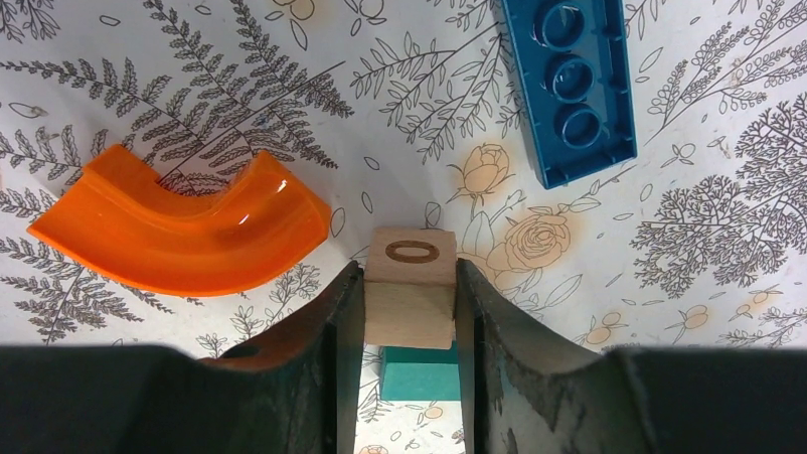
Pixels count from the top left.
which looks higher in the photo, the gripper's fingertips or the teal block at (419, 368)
the gripper's fingertips

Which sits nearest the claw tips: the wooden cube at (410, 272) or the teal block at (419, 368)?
wooden cube

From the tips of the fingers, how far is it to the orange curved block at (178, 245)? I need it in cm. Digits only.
7.7

